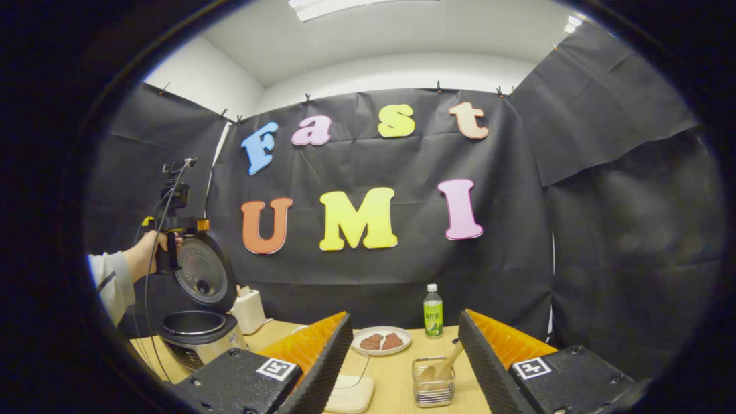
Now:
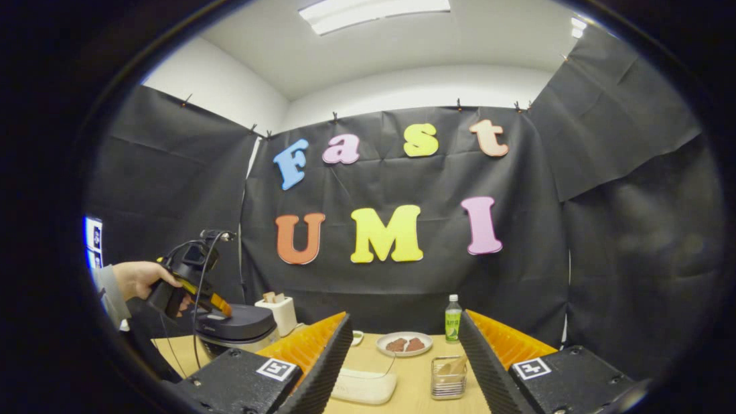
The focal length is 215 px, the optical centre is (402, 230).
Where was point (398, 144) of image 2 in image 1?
[372, 125]
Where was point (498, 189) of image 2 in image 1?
[478, 172]
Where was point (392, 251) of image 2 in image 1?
[363, 237]
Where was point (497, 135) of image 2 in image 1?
[478, 118]
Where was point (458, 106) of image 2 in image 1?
[437, 89]
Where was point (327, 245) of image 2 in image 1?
[295, 232]
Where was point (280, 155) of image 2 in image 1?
[248, 139]
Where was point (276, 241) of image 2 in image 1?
[242, 229]
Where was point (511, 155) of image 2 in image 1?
[491, 137]
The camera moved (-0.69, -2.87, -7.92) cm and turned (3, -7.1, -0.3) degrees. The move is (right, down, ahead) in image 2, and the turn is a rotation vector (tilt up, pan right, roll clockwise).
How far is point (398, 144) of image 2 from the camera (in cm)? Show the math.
Match in image 1: (372, 125)
Lens distortion: too large to triangulate
Estimated depth: about 111.6 cm
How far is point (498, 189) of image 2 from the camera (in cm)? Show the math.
Match in image 1: (478, 172)
Lens distortion: too large to triangulate
Estimated depth: about 95.6 cm
